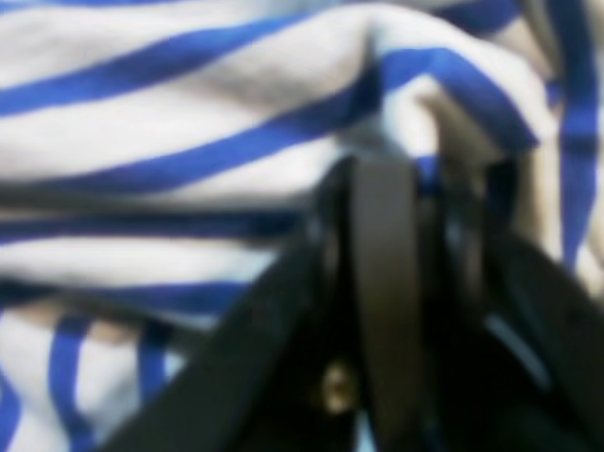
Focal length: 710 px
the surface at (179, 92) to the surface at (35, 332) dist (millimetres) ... 52
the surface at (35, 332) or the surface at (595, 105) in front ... surface at (595, 105)
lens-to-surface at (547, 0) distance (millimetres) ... 108
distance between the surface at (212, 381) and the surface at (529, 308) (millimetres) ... 37
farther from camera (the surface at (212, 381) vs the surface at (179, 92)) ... surface at (179, 92)
